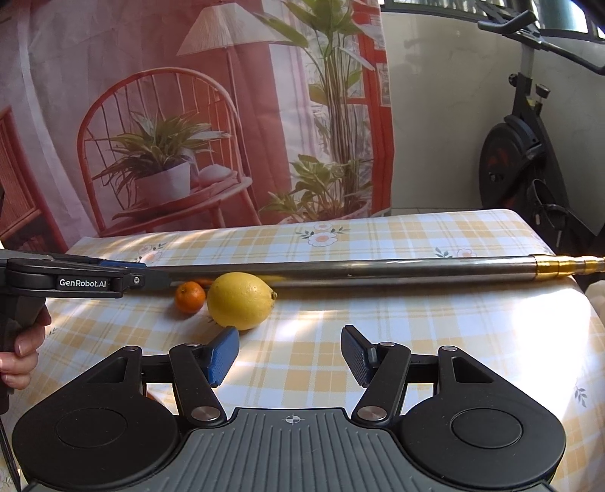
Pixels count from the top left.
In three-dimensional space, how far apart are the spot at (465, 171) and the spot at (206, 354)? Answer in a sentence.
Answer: A straight line from the spot at (465, 171) to the spot at (206, 354) would be 141cm long.
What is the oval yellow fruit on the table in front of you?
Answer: Lemon
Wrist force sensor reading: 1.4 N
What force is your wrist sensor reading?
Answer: My wrist force sensor reads 1.4 N.
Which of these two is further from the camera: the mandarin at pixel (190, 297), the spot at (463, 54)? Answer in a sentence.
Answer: Out of the mandarin at pixel (190, 297) and the spot at (463, 54), the one further from the camera is the spot at (463, 54).
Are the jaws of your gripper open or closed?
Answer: Open
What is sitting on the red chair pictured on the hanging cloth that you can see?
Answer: A potted plant
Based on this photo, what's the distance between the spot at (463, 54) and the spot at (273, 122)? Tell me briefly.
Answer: Straight-line distance, the spot at (463, 54) to the spot at (273, 122): 97cm.
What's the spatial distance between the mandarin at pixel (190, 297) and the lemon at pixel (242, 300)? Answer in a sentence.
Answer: The distance of the mandarin at pixel (190, 297) from the lemon at pixel (242, 300) is about 8cm.
